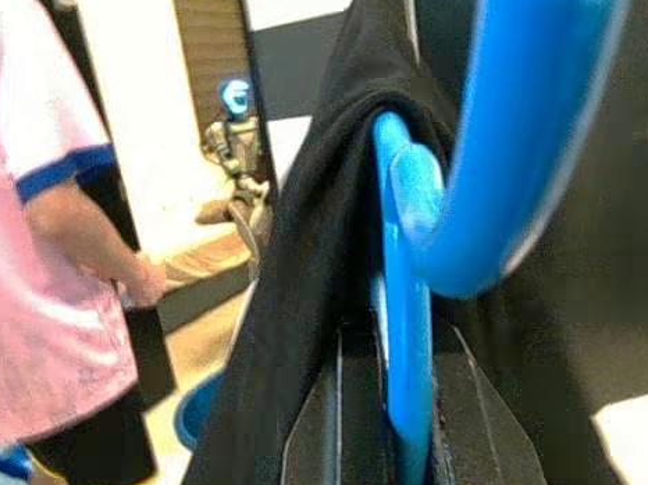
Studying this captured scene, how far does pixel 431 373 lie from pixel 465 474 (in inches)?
0.59

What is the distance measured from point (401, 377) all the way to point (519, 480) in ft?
0.059

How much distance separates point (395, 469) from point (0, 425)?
876 millimetres

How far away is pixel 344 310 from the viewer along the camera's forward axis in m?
0.098

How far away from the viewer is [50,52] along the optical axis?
2.469 feet

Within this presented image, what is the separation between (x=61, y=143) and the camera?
0.734 metres

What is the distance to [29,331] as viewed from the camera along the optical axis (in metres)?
0.757

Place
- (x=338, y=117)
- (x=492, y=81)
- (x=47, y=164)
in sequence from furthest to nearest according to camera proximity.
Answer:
(x=47, y=164) → (x=338, y=117) → (x=492, y=81)

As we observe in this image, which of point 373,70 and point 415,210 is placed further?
point 373,70

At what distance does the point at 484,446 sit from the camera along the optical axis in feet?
0.220

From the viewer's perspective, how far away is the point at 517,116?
0.061m

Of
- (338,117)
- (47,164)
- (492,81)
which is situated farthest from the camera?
(47,164)

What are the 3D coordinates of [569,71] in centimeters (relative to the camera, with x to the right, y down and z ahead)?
(2.7, -1.9, 6.1)

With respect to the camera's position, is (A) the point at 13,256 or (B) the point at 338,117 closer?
(B) the point at 338,117

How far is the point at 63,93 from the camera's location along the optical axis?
747 millimetres

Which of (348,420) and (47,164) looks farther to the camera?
(47,164)

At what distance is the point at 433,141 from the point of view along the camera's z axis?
0.092 meters

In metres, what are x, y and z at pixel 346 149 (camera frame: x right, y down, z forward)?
(0.004, -0.016, 0.097)

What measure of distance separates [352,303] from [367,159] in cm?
2.5

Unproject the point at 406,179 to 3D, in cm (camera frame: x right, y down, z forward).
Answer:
(1.0, -0.8, 6.8)

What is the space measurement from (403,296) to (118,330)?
33.61 inches

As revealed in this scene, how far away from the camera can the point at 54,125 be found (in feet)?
2.400
